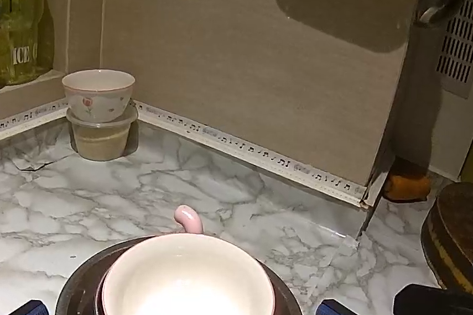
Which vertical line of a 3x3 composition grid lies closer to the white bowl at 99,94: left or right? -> left
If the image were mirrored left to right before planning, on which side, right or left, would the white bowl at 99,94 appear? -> right
